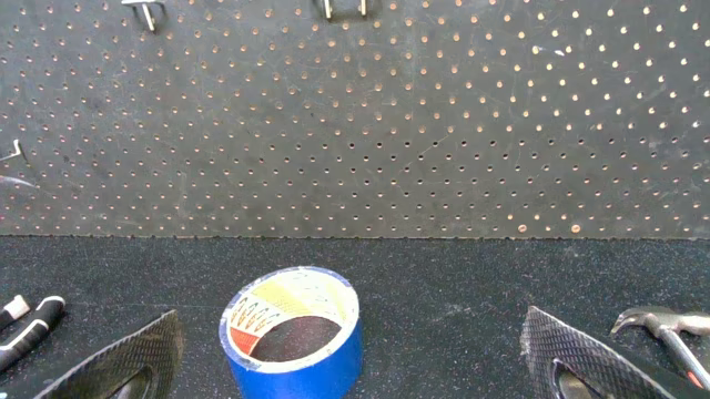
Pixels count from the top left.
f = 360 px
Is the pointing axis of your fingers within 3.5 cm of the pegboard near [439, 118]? no
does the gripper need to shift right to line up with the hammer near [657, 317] yes
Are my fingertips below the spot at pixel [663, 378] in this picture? no
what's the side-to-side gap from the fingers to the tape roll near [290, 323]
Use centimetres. left by 5.4
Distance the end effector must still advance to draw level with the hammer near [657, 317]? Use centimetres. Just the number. 12.4
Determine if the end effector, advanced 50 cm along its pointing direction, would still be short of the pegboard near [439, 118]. no
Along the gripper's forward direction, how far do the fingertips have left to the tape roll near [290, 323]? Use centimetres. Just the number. 14.0
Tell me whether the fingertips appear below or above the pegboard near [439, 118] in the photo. below
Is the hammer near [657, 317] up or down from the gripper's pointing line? down
